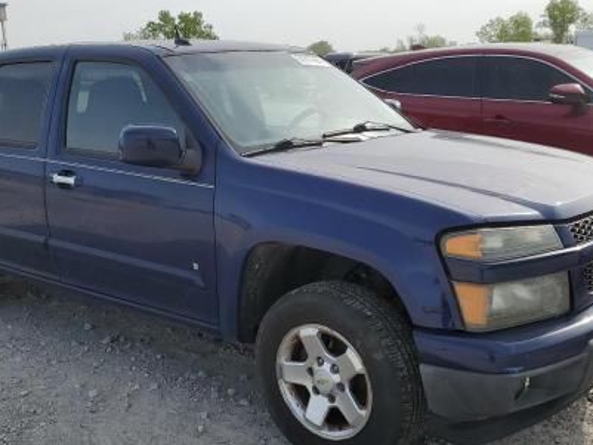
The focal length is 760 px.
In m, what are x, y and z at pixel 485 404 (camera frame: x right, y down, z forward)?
(0.68, 0.66, 2.76)

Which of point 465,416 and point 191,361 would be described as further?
point 191,361

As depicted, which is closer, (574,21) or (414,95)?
(414,95)

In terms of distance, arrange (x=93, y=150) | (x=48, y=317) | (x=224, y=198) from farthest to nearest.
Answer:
(x=48, y=317)
(x=93, y=150)
(x=224, y=198)

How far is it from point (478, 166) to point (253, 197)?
1.02 metres

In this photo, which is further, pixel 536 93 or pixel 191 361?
pixel 536 93

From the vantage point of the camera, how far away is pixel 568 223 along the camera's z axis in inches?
118

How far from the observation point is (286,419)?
3296 mm

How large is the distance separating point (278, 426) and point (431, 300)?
3.31 feet

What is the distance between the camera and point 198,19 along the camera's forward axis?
167ft

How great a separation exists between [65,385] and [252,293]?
135 cm

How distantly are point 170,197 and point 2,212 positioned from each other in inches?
60.6

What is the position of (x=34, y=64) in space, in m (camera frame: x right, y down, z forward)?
(-1.55, -0.93, 4.47)

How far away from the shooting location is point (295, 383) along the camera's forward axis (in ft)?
10.6

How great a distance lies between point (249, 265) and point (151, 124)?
89 centimetres

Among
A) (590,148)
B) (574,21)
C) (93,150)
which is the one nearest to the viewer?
(93,150)

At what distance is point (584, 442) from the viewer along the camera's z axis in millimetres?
3388

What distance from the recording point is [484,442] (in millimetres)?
2889

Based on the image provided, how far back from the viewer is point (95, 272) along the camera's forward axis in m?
4.07

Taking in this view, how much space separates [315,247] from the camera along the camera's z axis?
3.11 meters

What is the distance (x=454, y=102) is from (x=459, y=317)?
4978 mm

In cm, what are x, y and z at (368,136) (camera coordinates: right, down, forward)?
(37, -44, 400)

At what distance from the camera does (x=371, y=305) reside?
9.79 ft
